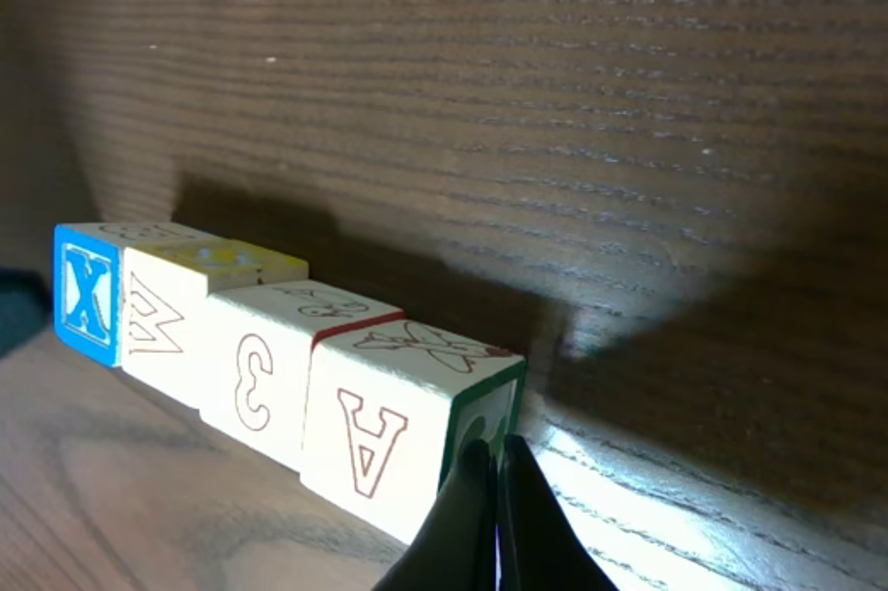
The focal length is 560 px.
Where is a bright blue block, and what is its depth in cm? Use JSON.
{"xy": [87, 258], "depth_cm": 13.0}
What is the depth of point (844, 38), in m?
0.08
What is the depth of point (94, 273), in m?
0.13
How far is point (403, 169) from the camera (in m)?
0.12
